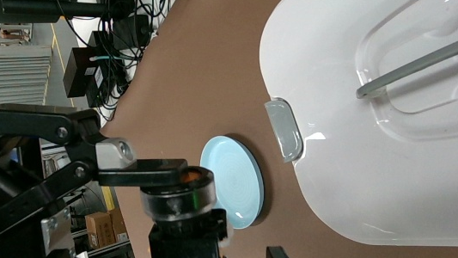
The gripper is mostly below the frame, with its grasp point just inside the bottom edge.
> what sideways move puts the gripper in line with the switch near (186,257)? Answer in cm. Use a full sentence.
The arm's lateral step to align the jaws with the switch near (186,257) is 0.9 cm right.
> Determine the vertical component, in the gripper camera image, of the switch near (186,257)'s offset from the gripper's pointing line. Answer in cm. Use a full sentence.
According to the wrist camera, the switch near (186,257) sits relative to the claw's center line at 0.8 cm down.
